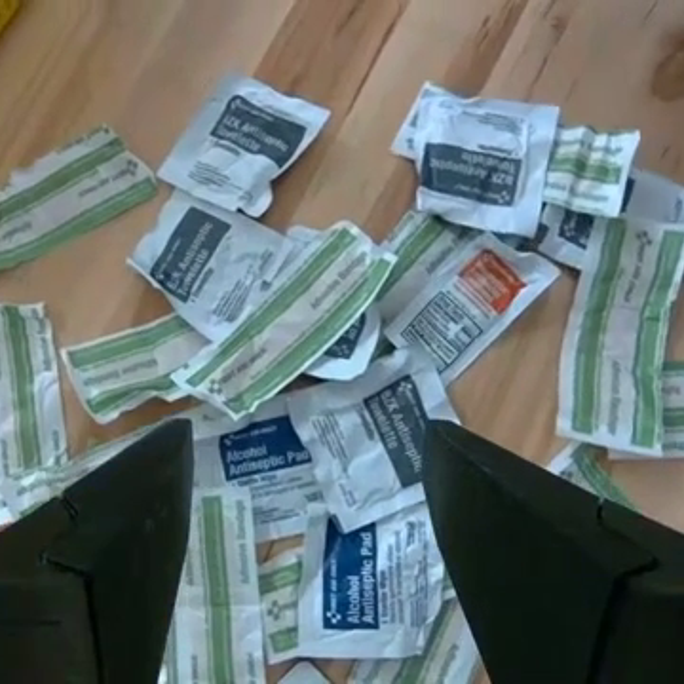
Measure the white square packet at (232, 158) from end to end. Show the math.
Real size ≈ 5.4 cm
Opposite edges: (205, 199), (278, 92)
Size in pixels = sqrt((278 - 205)^2 + (199 - 92)^2) = 130 px
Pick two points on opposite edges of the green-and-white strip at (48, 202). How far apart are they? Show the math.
Real size ≈ 3.4 cm
Opposite edges: (30, 168), (68, 240)
Size in pixels = sqrt((68 - 30)^2 + (240 - 168)^2) = 81 px
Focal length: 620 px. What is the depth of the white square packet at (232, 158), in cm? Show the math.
Distance = focal length * real size / size in pixels = 620 * 5.4 / 130 = 25.8 cm
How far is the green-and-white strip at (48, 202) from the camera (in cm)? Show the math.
Distance = focal length * real size / size in pixels = 620 * 3.4 / 81 = 26.0 cm
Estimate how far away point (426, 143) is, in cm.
23.9
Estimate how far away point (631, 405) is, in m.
0.213
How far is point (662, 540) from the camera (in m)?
0.064
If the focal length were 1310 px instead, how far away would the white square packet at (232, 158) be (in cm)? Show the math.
Distance = focal length * real size / size in pixels = 1310 * 5.4 / 130 = 54.4 cm
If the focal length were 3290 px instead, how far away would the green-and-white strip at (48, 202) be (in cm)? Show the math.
Distance = focal length * real size / size in pixels = 3290 * 3.4 / 81 = 138.1 cm
